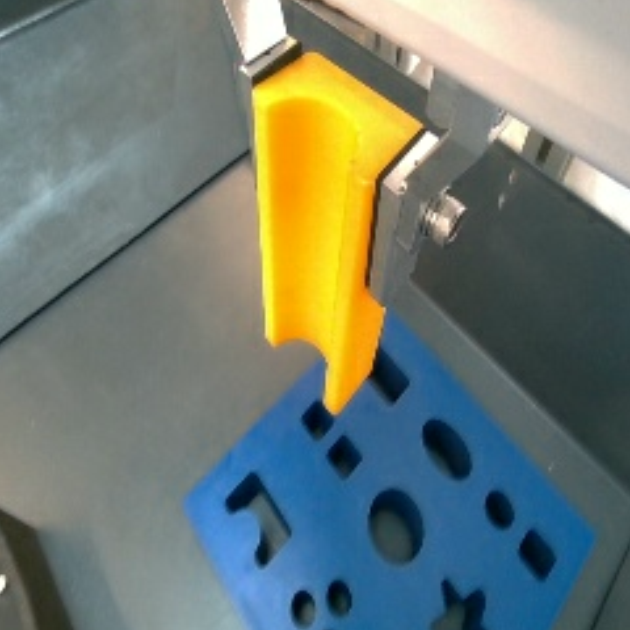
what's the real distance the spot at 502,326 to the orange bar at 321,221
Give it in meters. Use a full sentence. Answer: The spot at 502,326 and the orange bar at 321,221 sit about 0.32 meters from each other.
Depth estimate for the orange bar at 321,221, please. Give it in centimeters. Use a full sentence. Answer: The orange bar at 321,221 sits 15 centimeters from the camera.
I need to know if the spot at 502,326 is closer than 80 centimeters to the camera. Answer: Yes.
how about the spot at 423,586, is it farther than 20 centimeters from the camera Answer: Yes.
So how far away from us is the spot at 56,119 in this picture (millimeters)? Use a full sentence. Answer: From the viewpoint of this photo, the spot at 56,119 is 474 millimeters away.
